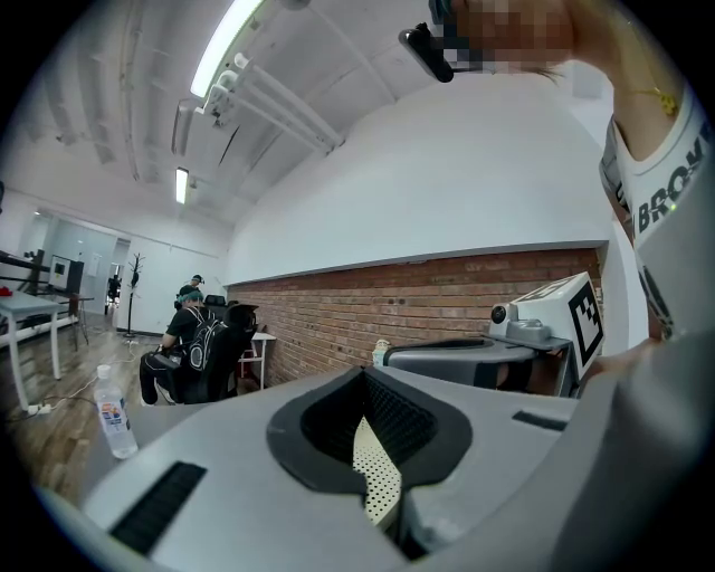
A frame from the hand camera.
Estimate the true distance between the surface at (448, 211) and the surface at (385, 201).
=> ~16.3 inches
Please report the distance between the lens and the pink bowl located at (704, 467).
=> I can't answer that: there isn't a pink bowl in the photo.
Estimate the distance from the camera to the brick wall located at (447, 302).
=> ~32.6 inches
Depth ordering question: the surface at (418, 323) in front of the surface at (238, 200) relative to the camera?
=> Yes
